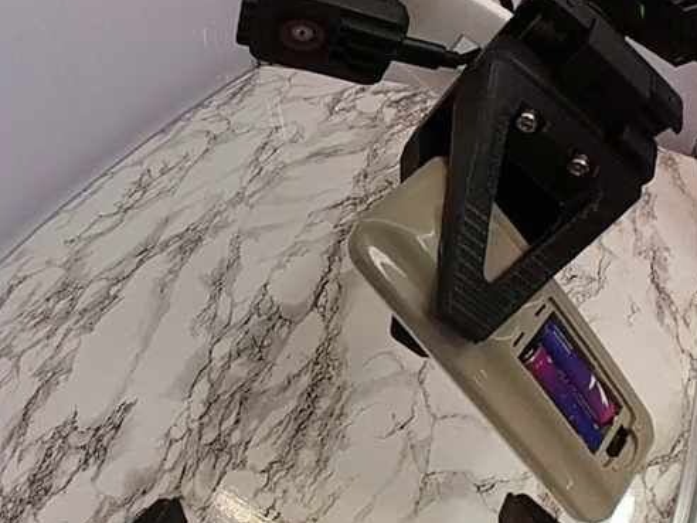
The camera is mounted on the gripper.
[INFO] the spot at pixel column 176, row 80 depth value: 27.0 inches
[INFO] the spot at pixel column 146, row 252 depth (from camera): 18.2 inches
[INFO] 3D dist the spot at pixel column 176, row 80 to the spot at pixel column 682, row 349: 29.3 inches
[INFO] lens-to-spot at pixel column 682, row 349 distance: 12.3 inches
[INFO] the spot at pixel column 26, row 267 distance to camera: 18.7 inches
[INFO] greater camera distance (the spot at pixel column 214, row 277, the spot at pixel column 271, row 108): the spot at pixel column 271, row 108
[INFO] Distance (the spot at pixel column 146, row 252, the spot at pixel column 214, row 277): 3.8 inches
